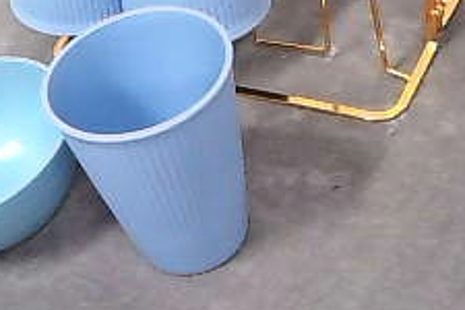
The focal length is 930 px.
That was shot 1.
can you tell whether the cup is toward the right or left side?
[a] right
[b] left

b

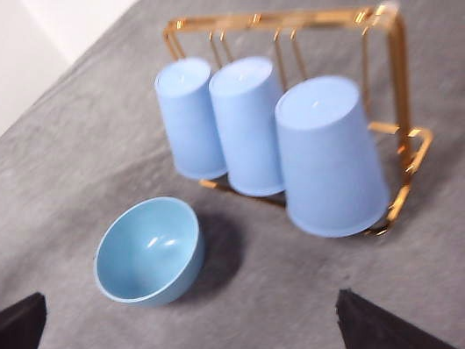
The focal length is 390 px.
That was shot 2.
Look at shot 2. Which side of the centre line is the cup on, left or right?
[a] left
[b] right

b

